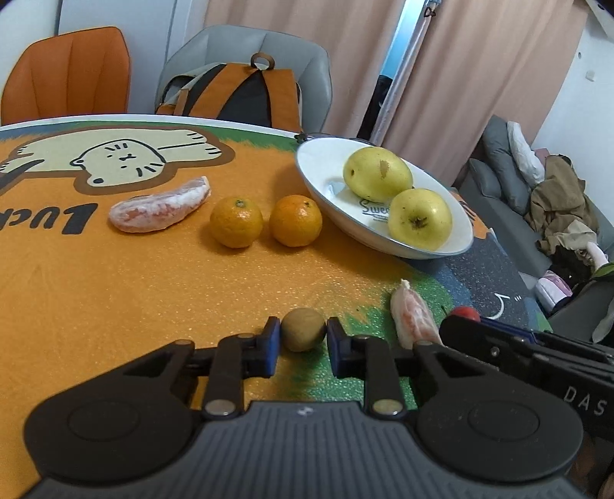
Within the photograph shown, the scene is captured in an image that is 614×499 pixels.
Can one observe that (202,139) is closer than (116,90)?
Yes

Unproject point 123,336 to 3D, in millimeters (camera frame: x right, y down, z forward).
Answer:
(-104, 47, 136)

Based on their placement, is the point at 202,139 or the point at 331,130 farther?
the point at 331,130

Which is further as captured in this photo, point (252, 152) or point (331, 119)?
point (331, 119)

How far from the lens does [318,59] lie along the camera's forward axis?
2.048ft

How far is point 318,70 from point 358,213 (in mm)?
555

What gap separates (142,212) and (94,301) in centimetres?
7.4

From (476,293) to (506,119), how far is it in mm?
2129

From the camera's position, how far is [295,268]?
214mm

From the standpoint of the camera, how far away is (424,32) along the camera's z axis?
3.432 feet

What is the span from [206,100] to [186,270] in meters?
0.523

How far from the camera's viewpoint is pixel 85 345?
122 mm

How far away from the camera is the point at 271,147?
35.6 cm

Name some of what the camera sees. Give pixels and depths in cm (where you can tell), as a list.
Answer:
- bowl (318, 169): 29.4 cm
- small brown round fruit (302, 329): 14.6 cm
- backpack (234, 96): 56.4 cm
- orange chair (66, 77)

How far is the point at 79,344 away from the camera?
121 millimetres

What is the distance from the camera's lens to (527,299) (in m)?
0.283

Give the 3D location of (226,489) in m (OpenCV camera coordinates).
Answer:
(-0.013, 0.040, 0.036)

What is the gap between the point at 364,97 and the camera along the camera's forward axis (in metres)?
1.351
